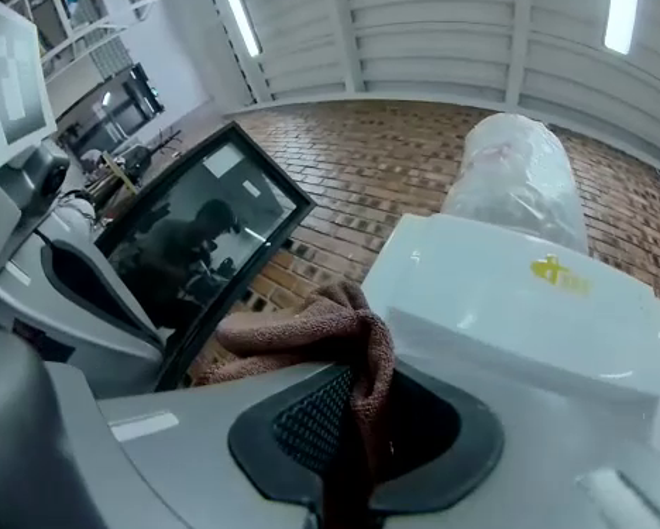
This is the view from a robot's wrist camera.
Pixel (224, 246) is farther from the camera than pixel (526, 411) by 47 cm.
Pixel (368, 150) is farther from the camera than pixel (206, 179) by 48 cm.
Pixel (325, 165) is farther from the camera than pixel (217, 241) by 49 cm.
A straight line from pixel (206, 179) to pixel (224, 246) would be 20 cm long.
Pixel (217, 241) and pixel (526, 411) are 66 cm apart.
